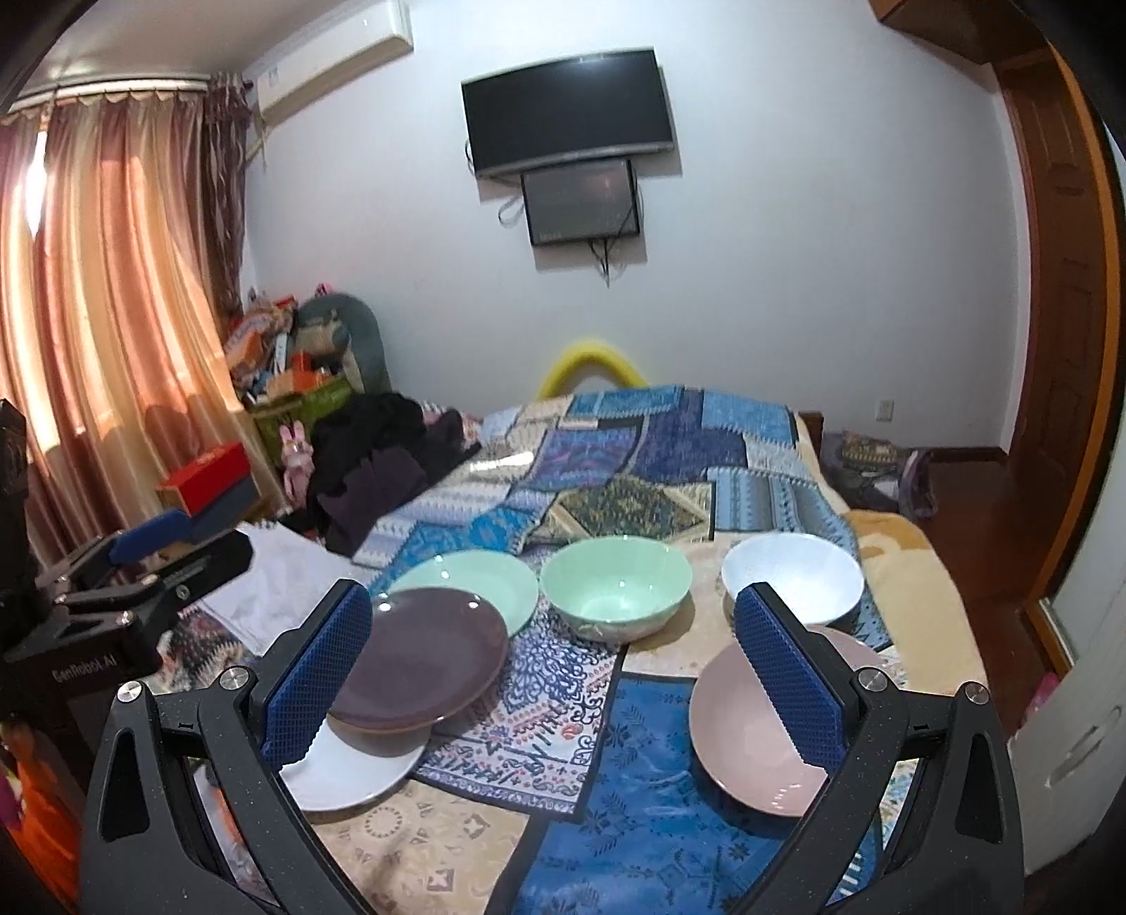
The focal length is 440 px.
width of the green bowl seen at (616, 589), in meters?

Approximately 0.138 meters

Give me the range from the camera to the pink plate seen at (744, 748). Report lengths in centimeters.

Approximately 24.0 centimeters

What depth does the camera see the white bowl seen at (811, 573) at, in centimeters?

Approximately 39.2 centimeters

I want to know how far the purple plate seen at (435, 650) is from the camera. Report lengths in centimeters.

Approximately 37.8 centimeters

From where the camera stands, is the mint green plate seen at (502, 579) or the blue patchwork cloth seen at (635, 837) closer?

The blue patchwork cloth

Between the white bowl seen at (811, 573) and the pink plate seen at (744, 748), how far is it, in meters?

Approximately 0.223 meters

